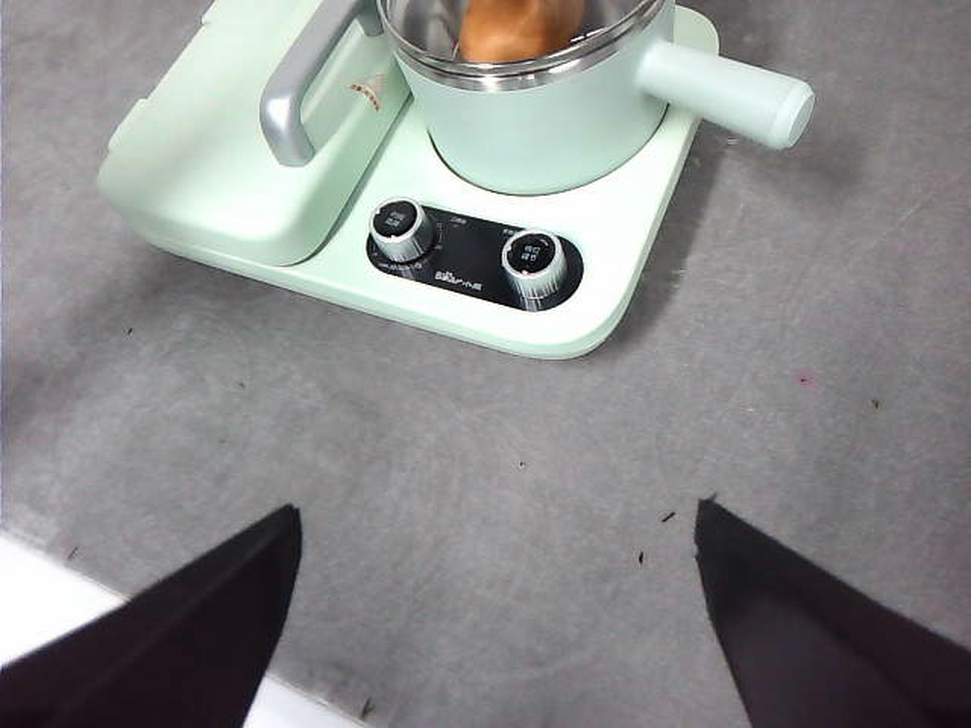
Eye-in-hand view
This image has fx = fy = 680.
Before grasping the potato at (513, 28), what lateral and vertical alignment move is needed (centimeters)? Count left and up as positive.
-0.8, 10.5
Along the direction of approach, how far does the potato at (513, 28) lie ahead of the tips (centimeters)?
28.9
